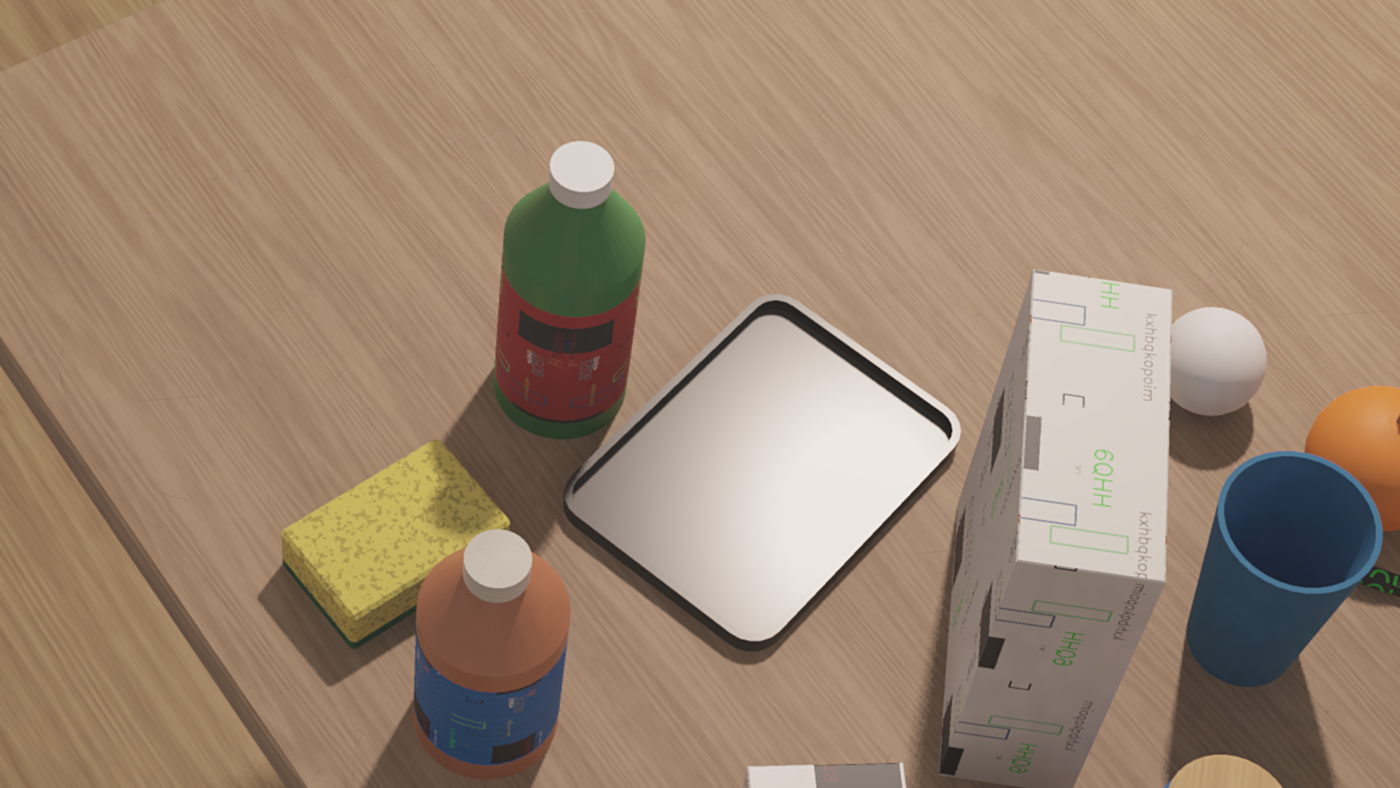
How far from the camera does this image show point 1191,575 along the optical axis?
149.5 cm

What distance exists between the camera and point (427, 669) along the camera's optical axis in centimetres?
133.3

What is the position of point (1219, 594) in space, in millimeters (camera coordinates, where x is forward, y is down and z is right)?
(1405, 96, 249)

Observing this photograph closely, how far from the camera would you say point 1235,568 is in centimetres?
137.5

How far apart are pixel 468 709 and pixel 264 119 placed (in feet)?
1.37

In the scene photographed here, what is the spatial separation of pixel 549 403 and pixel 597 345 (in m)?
0.05

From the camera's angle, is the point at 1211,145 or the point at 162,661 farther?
the point at 162,661

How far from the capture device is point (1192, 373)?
1.51 m

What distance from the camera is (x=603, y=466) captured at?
58.80 inches

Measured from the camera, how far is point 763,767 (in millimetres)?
1381

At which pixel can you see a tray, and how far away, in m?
(761, 471), 1.501 m

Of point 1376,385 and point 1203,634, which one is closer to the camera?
point 1203,634

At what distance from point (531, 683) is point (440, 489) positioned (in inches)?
6.07

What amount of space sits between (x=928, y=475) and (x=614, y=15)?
348 millimetres

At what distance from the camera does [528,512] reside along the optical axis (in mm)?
1478

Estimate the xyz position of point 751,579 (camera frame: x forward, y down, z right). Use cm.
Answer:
(146.5, 9.3, 2.6)

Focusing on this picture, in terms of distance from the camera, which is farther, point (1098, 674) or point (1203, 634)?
point (1203, 634)

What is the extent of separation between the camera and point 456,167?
1596mm

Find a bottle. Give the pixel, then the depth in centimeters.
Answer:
(568, 298), 140.2 centimeters
